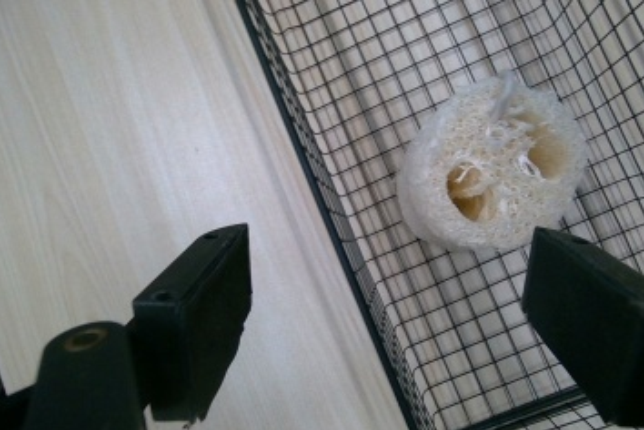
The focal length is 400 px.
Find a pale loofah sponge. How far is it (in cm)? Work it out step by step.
Position in the image: (490, 174)
Endpoints: (456, 249), (527, 87)
Size in pixels = √((527 - 456)² + (249 - 87)²) = 177 px
Actual size ≈ 6.2 cm
Distance from the camera = focal length · actual size / size in pixels = 400 · 6.2 / 177 = 14.0 cm
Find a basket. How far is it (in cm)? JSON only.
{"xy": [366, 61], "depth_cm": 23.1}
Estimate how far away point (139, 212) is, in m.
0.242
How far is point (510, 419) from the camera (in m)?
0.214
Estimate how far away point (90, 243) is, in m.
0.245
